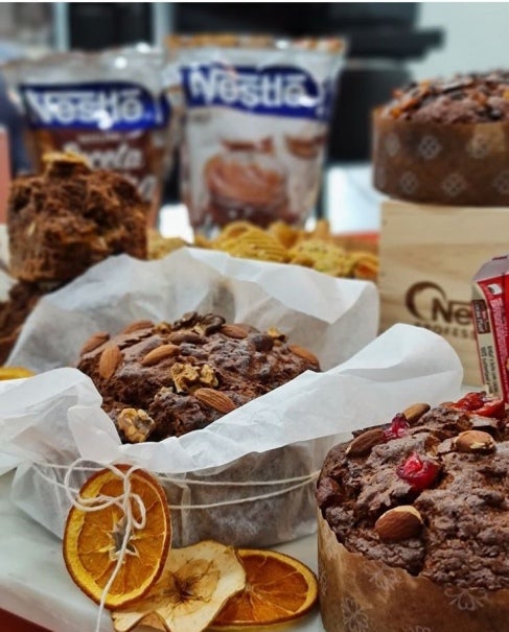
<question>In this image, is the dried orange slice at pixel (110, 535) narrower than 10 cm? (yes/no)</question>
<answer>Yes.</answer>
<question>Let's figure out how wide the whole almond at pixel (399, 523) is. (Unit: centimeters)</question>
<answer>1.4 cm.</answer>
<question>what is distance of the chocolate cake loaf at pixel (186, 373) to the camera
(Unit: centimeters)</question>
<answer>74.9 cm.</answer>
